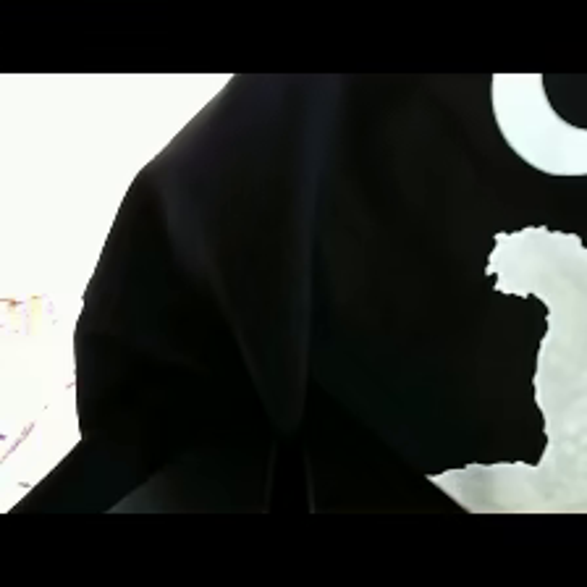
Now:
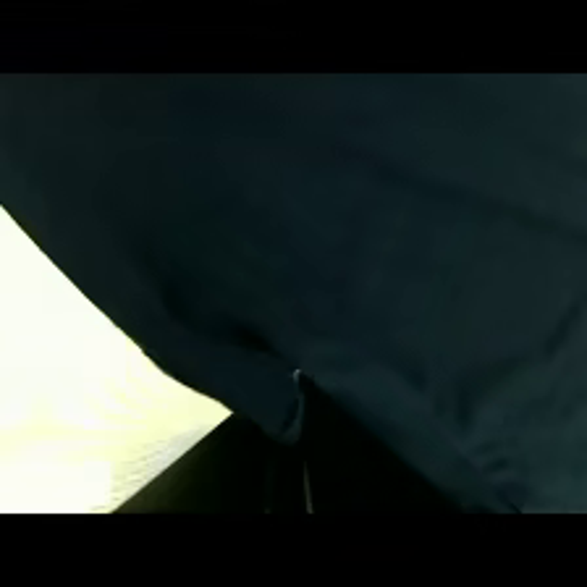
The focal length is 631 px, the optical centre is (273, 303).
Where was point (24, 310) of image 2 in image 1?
out of view
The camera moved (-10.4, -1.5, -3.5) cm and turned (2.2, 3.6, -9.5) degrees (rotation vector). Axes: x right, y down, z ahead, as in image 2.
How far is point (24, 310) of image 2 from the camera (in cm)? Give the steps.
Match in image 1: out of view, so can't triangulate
Depth ≈ 16.4 cm
